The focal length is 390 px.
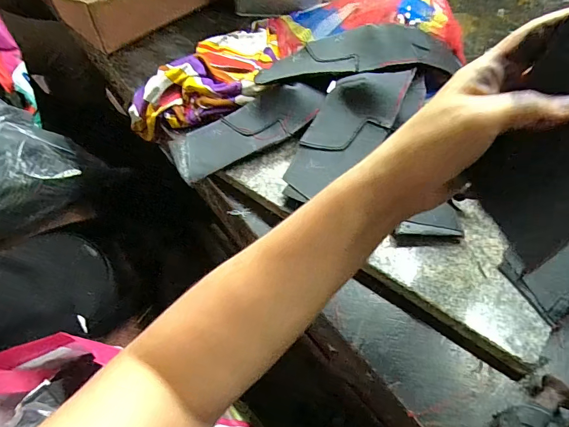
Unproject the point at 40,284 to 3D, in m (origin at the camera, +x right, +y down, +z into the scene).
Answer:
(-0.315, 0.092, 0.507)

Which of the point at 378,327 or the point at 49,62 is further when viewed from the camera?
the point at 49,62

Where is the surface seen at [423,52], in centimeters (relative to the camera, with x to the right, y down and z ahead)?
(17.3, -20.1, 49.0)

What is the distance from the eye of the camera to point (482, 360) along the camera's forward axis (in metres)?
0.347

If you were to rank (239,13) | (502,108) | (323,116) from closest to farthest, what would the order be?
(502,108), (323,116), (239,13)

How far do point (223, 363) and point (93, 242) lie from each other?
0.488 m

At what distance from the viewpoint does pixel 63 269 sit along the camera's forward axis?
1.859 feet

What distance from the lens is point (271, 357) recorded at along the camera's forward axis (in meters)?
0.277

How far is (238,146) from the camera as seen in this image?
18.25 inches

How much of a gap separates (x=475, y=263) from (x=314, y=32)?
41.0cm

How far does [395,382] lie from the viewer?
0.340 metres

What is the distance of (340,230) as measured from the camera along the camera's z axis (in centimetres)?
25.6

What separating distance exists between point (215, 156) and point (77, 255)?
1.032 ft

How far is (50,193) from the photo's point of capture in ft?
2.314

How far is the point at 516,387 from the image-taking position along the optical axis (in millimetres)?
333

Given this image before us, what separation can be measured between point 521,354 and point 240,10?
64.2cm

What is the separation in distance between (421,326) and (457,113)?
22.0 centimetres

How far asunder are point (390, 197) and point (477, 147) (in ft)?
0.188

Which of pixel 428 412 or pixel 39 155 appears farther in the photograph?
pixel 39 155

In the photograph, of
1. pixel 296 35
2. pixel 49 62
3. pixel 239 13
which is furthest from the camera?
pixel 49 62

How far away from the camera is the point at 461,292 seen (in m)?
0.365

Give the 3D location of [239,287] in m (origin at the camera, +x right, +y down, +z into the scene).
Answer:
(-0.030, 0.049, 0.261)

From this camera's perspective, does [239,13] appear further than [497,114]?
Yes
